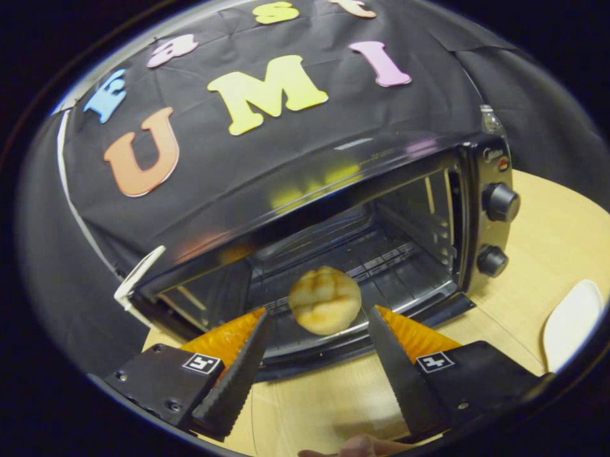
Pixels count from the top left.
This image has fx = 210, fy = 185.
[request] Estimate, in the real 3D scene, the distance from the spot at 384,329 to the spot at 196,140.
[reply] 27.7 in
[request] Estimate, in the real 3D scene, the distance from the spot at 360,306 to the spot at 244,291.
[reply] 6.1 in
[request] Estimate, in the real 3D scene, the distance from the spot at 311,143 to the spot at 291,214.
[reply] 22.6 in
